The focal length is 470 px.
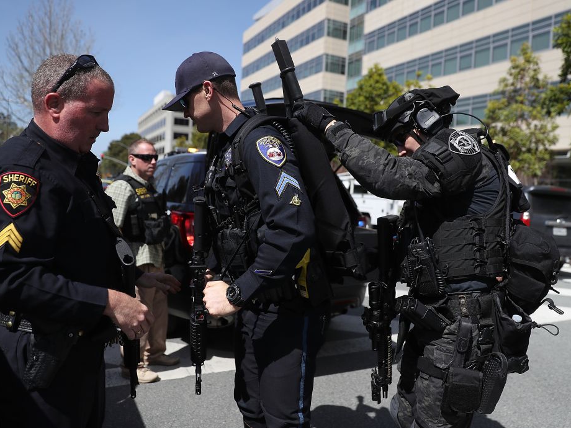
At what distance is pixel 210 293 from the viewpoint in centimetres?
194

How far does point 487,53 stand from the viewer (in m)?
27.9

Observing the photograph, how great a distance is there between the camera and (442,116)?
92.9 inches

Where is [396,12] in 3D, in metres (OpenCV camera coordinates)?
(8.05, -14.55, 34.14)

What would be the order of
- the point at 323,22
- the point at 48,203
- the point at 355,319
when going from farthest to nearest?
1. the point at 323,22
2. the point at 355,319
3. the point at 48,203

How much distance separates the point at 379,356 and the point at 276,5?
188 feet

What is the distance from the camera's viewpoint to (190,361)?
4354mm

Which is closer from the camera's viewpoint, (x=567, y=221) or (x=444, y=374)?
(x=444, y=374)

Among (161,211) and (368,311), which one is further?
(161,211)

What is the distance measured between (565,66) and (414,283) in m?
15.0

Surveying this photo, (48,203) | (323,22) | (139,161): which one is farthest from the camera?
(323,22)

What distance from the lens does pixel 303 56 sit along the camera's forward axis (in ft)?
143

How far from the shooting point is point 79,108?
1738 mm

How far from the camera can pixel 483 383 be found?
2.24 meters

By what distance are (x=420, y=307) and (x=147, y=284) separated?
52.0 inches

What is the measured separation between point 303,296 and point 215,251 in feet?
2.24

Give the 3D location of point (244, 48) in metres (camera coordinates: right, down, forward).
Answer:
(-4.99, -20.04, 56.99)

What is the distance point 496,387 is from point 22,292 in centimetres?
207

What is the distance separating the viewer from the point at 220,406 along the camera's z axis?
3.45 metres

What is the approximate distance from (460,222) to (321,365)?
256 cm

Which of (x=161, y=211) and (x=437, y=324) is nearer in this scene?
(x=437, y=324)

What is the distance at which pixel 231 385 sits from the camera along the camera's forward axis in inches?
150

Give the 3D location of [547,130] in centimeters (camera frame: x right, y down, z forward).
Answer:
(1006, -321, 1819)
